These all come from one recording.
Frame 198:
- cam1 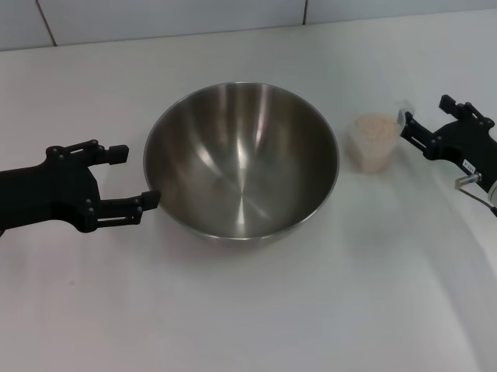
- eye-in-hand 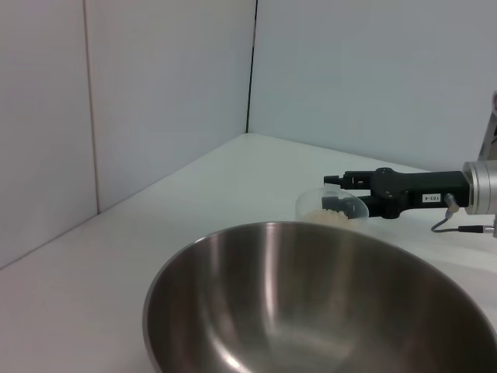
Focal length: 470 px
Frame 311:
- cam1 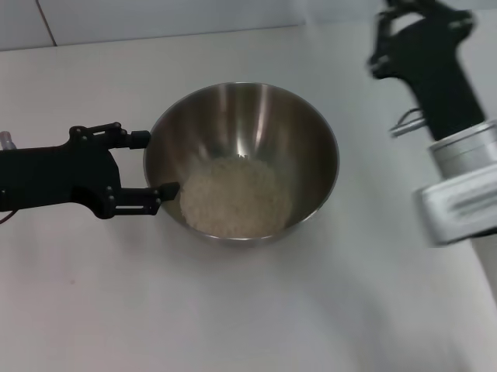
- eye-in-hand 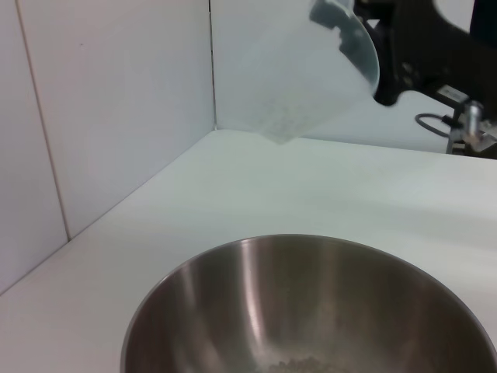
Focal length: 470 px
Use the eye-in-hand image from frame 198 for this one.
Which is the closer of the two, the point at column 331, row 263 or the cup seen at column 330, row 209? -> I'd say the point at column 331, row 263.
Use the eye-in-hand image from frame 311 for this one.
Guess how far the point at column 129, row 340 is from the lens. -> About 0.282 m.
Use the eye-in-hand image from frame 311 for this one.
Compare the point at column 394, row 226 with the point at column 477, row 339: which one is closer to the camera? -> That would be the point at column 477, row 339.
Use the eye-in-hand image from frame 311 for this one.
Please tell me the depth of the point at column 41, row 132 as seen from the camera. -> I'd estimate 0.485 m.
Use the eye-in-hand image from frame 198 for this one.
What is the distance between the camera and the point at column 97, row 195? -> I'd estimate 0.565 m.
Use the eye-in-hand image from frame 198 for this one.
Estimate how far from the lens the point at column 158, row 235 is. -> It's roughly 0.543 m from the lens.
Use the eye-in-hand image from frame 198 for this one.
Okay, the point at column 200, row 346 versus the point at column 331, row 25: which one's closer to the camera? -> I'd say the point at column 200, row 346.
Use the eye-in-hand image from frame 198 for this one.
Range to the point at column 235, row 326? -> Roughly 0.382 m.
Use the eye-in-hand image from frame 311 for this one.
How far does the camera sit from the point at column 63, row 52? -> Estimated at 0.495 m.
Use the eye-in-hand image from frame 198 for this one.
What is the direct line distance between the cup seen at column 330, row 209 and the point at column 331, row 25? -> Close to 0.391 m.
